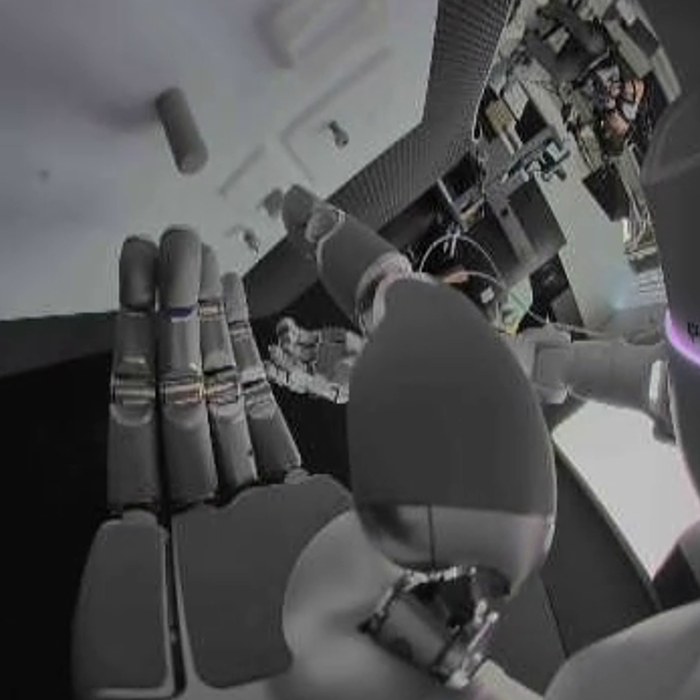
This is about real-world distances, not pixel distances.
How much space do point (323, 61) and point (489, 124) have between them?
1.34 metres

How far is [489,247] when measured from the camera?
3.876 feet

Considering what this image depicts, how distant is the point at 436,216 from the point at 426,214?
88 millimetres

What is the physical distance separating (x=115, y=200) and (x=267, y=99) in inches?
4.56

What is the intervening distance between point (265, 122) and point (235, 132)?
0.95 inches

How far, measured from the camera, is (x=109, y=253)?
0.15 metres

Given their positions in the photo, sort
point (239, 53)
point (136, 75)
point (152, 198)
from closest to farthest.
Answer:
point (136, 75)
point (239, 53)
point (152, 198)

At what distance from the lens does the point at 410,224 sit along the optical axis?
1.35m

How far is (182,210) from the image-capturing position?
6.96 inches

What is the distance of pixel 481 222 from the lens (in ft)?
3.89

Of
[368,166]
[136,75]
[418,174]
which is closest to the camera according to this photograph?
[136,75]

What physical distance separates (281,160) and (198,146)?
0.14 meters

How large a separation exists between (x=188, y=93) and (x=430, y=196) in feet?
4.44

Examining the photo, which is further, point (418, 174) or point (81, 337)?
point (418, 174)

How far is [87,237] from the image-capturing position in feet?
0.39

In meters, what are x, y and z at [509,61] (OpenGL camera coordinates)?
(0.797, 1.035, -0.868)

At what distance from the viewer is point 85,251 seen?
12.5 centimetres

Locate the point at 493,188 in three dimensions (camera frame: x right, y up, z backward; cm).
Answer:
(68.1, 57.5, -108.3)

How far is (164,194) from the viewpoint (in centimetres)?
14.8

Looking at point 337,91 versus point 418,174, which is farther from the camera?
point 418,174

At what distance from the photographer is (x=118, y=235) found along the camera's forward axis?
0.460 feet

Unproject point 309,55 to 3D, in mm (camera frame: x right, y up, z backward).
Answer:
(-21, 155, -134)

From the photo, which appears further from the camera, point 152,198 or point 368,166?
point 368,166
